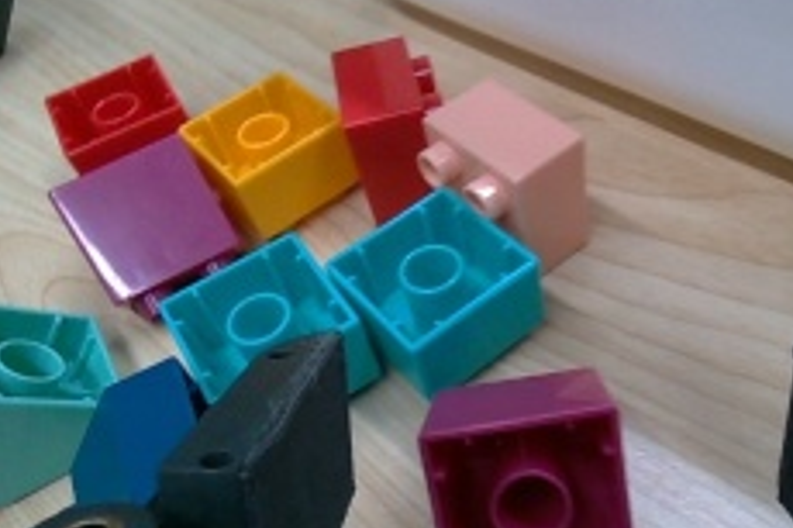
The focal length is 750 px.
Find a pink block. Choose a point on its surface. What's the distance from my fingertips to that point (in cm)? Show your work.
Where the fingertips would meet: pixel (563, 406), depth ~ 11.2 cm
Pink block: pixel (505, 153), depth ~ 15.3 cm
Ahead = object depth - fingertip depth = 15.3 - 11.2 = 4.1 cm
Right of the fingertips ~ -0.9 cm
Down from the fingertips ~ -4.9 cm
Total distance = sqrt(ahead**2 + right**2 + down**2) = sqrt(4.1**2 + (-0.9)**2 + (-4.9)**2) = 6.5 cm
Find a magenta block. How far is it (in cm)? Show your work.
Location: (518, 436)
Edge pixels: (431, 504), (626, 476)
Size in the image = sqrt((626 - 431)**2 + (504 - 476)**2) = 197 px
True size ~ 3.1 cm
Distance = focal length * true size / size in the image = 750 * 3.1 / 197 = 11.8 cm
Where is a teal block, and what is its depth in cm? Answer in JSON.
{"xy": [12, 370], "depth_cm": 14.7}
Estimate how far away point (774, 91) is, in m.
0.162
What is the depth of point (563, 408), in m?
0.118
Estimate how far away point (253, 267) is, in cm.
15.7
